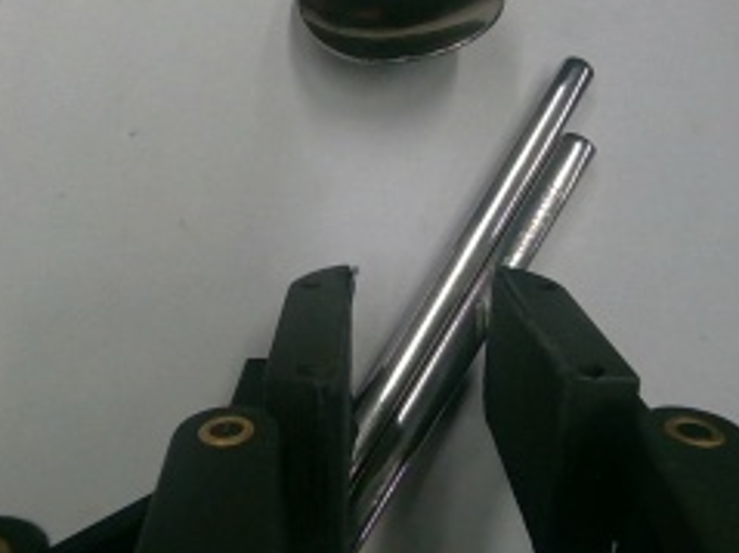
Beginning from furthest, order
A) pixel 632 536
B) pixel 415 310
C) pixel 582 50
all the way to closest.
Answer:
pixel 582 50 → pixel 415 310 → pixel 632 536

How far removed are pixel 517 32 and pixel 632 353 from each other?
0.069 metres

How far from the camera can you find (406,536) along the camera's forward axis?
4.04 inches

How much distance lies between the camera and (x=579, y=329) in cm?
8.0

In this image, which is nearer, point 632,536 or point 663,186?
point 632,536

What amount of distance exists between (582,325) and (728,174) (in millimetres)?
69

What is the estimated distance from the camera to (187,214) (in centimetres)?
12.1

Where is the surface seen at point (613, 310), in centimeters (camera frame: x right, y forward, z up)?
(4.3, 11.8, -0.6)

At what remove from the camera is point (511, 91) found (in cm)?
13.4

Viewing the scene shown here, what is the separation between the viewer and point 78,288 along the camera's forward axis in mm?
114

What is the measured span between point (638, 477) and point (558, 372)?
1.3 centimetres

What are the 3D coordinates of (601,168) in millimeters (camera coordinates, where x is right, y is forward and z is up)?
(44, 128, 21)

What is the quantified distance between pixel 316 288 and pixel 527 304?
0.093ft

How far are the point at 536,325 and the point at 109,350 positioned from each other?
0.070 m

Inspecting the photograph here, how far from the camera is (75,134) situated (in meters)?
0.125

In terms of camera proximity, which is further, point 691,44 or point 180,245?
point 691,44

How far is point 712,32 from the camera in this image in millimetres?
141

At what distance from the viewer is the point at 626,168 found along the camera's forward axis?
128 mm

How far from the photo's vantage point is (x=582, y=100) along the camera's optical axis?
0.134 metres

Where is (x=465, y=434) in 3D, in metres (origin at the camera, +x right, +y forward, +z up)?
(0.016, 0.109, -0.026)

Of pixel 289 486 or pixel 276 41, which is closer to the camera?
pixel 289 486

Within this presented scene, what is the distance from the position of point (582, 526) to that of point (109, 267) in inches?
3.38

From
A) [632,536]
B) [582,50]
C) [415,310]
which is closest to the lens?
[632,536]
